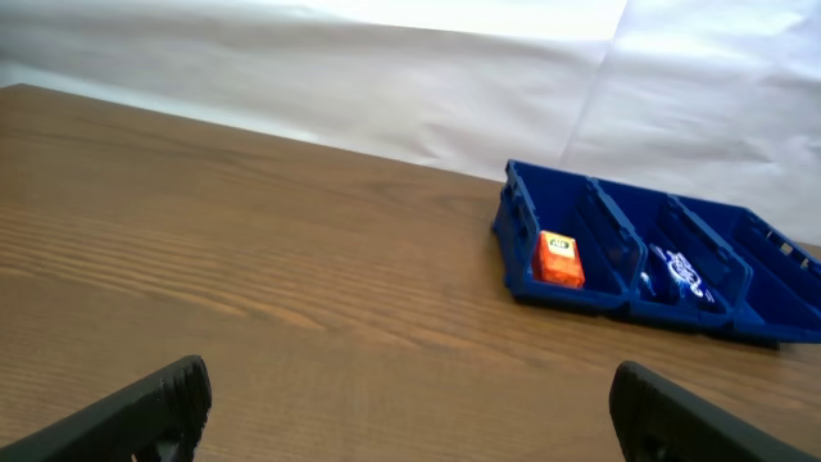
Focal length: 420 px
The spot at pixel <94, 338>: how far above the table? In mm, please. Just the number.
0
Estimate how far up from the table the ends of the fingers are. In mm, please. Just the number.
164
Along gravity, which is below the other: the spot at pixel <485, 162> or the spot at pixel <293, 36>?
spot at pixel <485, 162>
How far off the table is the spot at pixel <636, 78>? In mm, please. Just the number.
179
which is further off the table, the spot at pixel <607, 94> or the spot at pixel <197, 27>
spot at pixel <607, 94>
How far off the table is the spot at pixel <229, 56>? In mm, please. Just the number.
97
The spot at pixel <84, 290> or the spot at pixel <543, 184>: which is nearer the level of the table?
spot at pixel <84, 290>
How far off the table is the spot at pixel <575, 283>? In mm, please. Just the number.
32
